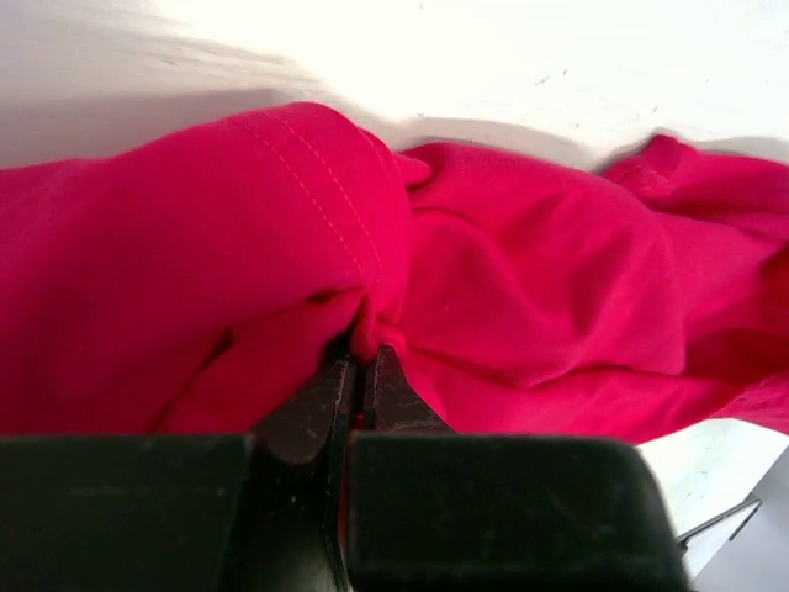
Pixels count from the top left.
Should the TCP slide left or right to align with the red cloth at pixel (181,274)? left
